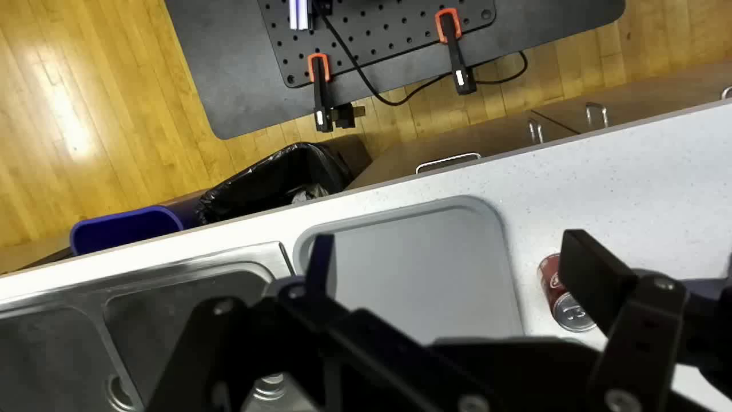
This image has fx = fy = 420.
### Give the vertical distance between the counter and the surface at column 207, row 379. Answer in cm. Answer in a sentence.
It's 49.8 centimeters up.

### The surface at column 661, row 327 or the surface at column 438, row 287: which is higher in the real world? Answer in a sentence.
It's the surface at column 661, row 327.

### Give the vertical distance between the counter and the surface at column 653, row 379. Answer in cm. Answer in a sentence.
It's 48.8 centimeters up.

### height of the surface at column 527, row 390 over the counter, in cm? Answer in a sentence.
Its height is 48.7 centimeters.

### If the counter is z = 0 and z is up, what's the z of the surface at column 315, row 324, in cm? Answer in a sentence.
Its height is 47.8 centimeters.

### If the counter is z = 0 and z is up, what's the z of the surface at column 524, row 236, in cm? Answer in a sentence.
Its height is 0.0 centimeters.

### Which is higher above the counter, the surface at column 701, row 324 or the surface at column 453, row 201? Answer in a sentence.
It's the surface at column 701, row 324.

